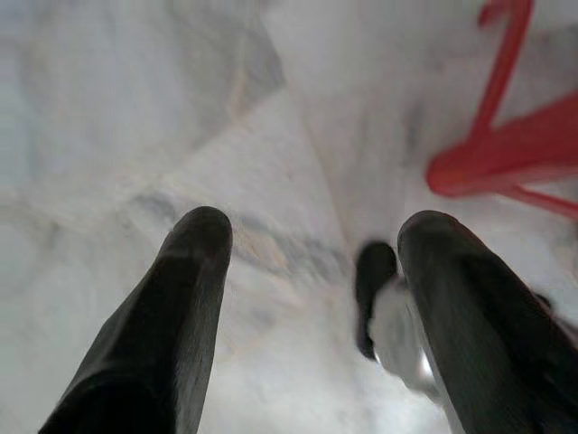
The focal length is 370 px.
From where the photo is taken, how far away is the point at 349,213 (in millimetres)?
638

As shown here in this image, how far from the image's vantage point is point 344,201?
638 mm

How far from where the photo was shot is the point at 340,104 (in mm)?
635

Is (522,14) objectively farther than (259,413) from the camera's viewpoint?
No

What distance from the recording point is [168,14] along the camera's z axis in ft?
2.108

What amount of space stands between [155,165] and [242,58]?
0.798ft

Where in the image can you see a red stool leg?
[506, 150]

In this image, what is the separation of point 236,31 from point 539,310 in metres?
0.682

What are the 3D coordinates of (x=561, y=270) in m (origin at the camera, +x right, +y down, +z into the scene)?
(0.482, 0.098, 0.639)

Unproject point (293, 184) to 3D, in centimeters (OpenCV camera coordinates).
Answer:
(0.7, -5.3, 64.0)

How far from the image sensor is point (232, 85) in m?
0.640

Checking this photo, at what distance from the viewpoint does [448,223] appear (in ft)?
0.298

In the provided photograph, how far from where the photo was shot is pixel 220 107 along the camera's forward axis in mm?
641

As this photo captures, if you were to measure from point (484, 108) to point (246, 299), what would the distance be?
48.2 cm

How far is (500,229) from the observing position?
0.635 metres

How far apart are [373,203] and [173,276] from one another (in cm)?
59.3

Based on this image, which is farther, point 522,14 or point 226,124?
point 226,124
